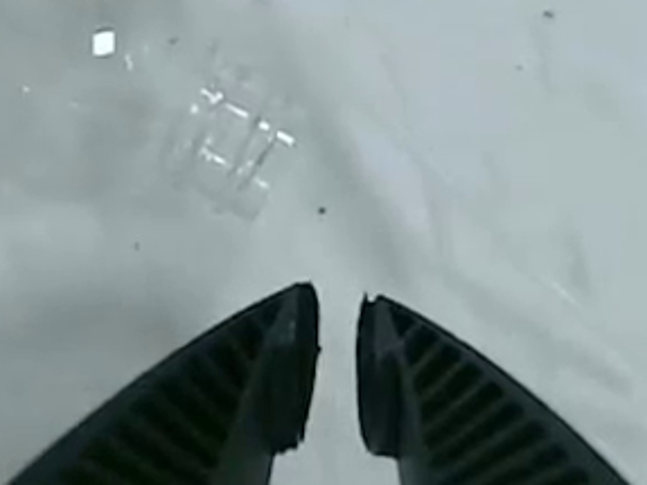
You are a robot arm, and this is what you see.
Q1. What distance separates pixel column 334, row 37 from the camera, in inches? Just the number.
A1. 7

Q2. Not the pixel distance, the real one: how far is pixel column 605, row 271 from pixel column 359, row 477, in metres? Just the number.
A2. 0.05

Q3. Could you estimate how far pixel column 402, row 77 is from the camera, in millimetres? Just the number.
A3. 176

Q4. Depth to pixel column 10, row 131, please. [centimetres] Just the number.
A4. 17

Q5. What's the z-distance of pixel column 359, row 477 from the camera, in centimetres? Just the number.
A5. 16

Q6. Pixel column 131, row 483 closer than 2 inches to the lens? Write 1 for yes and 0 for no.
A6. 0

